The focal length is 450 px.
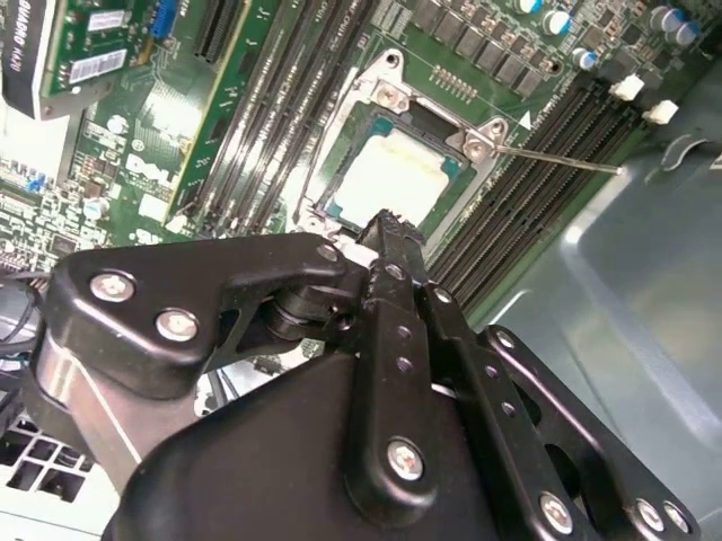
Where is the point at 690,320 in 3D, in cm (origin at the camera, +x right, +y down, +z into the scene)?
(11.6, 1.8, 15.5)

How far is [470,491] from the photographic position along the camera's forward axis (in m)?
0.07

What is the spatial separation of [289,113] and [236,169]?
3.7cm

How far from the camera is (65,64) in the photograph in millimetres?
125

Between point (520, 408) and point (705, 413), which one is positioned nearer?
point (520, 408)

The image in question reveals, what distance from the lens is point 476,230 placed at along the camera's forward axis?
226mm

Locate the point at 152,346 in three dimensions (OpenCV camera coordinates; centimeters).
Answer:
(-2.9, 1.1, 6.4)

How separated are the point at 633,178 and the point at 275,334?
7.43 inches

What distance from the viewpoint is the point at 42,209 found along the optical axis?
22.0cm

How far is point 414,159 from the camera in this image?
0.20m

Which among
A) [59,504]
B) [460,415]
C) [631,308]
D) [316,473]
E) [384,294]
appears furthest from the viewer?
[59,504]

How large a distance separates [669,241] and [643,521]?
0.445ft

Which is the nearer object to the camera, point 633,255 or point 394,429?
point 394,429

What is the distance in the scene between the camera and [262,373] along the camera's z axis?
29.1cm

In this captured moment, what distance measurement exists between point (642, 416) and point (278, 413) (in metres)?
0.14

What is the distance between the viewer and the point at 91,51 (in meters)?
0.13

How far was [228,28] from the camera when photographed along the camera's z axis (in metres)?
0.17

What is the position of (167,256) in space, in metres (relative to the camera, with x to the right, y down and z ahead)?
(-0.035, -0.002, 0.082)

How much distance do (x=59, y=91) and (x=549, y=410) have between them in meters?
0.16

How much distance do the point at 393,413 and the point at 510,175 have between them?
0.560 feet

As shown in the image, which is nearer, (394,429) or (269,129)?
(394,429)

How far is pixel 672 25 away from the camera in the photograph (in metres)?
0.18

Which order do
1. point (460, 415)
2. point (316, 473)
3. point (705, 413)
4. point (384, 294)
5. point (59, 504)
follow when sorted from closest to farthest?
point (316, 473) < point (460, 415) < point (384, 294) < point (705, 413) < point (59, 504)
